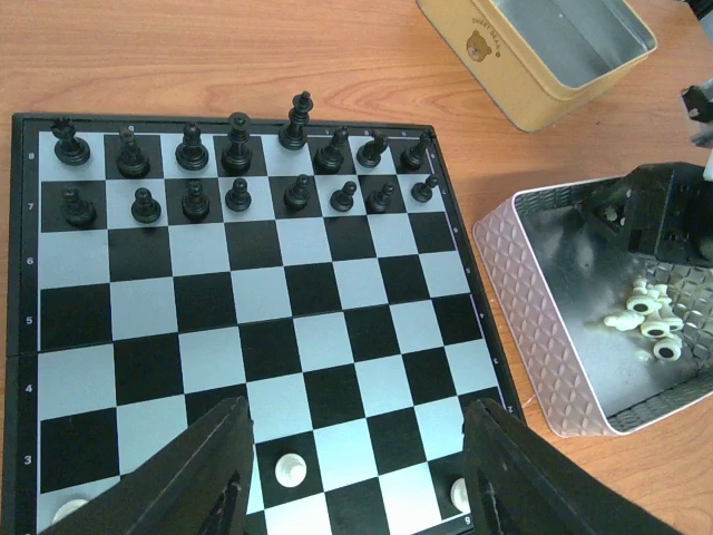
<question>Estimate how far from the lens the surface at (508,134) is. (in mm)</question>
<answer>400</answer>
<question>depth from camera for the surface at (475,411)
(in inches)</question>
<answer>4</answer>
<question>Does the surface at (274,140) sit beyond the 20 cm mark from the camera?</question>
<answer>Yes.</answer>
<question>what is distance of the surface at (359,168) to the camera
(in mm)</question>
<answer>310</answer>
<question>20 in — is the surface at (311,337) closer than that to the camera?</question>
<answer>Yes.</answer>
